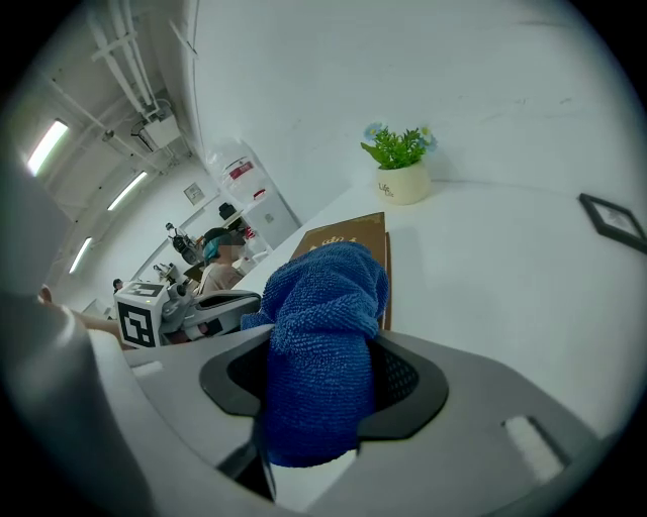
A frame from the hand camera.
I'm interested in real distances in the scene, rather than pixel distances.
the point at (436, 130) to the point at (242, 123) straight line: 103 cm
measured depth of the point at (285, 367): 6 cm
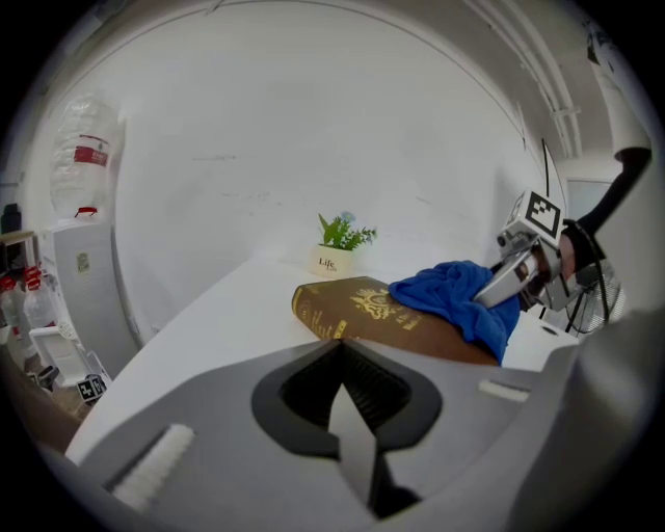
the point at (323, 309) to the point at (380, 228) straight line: 44 cm
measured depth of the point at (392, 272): 58 cm
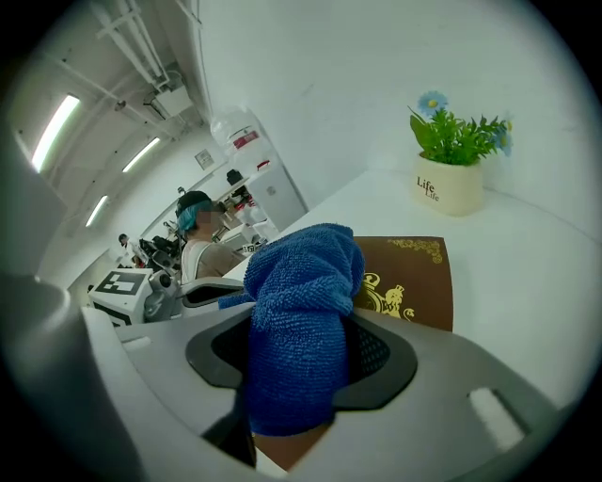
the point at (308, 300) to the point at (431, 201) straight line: 25 cm
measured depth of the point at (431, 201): 18 cm
